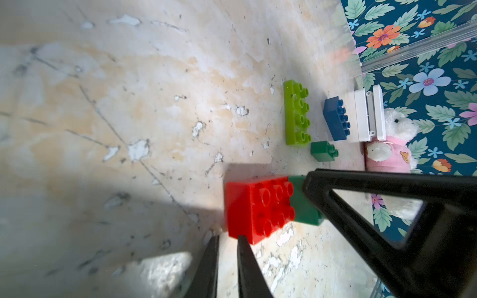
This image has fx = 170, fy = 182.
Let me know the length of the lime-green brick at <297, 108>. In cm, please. I'd guess 6.1 cm.
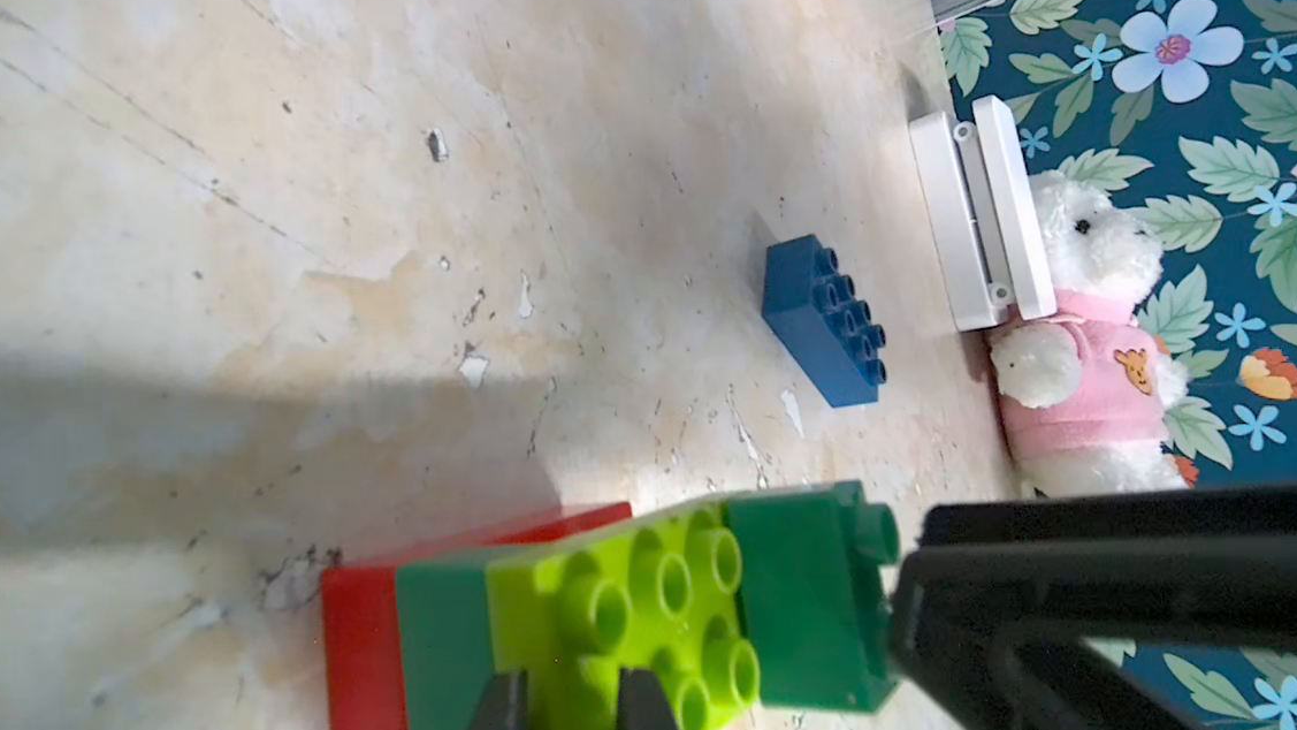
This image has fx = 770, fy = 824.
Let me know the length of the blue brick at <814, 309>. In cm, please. I'd guess 6.7 cm.
